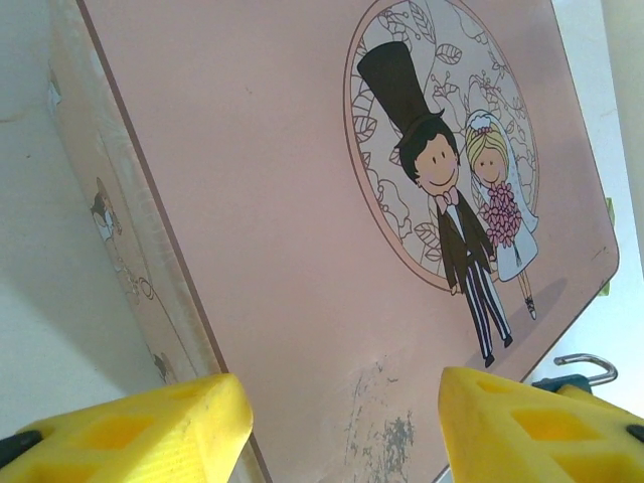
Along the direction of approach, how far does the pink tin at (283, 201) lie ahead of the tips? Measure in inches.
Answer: 1.0 in
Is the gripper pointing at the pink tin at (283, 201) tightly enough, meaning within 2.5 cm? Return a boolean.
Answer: False
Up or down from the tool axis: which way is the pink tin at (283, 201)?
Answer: Up
